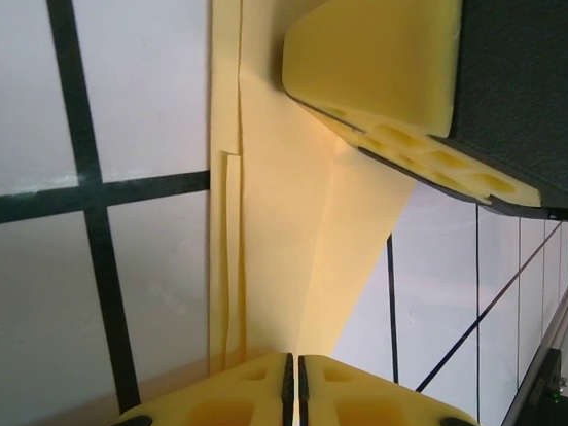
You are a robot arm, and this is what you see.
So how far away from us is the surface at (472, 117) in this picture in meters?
0.069 m.
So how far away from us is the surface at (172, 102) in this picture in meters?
0.078 m.
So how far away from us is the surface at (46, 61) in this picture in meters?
0.062 m.
